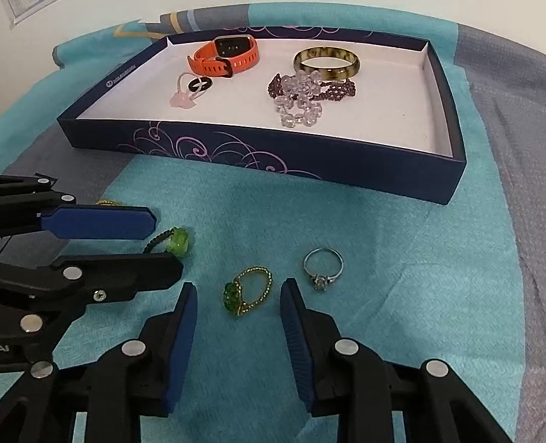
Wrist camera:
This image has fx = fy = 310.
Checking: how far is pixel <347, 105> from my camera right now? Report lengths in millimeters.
~215 mm
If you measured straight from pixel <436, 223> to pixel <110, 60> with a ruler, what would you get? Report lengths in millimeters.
~495 mm
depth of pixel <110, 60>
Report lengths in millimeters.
~393 mm
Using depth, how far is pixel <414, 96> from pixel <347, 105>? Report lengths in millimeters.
~62 mm
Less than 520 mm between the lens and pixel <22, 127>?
Yes
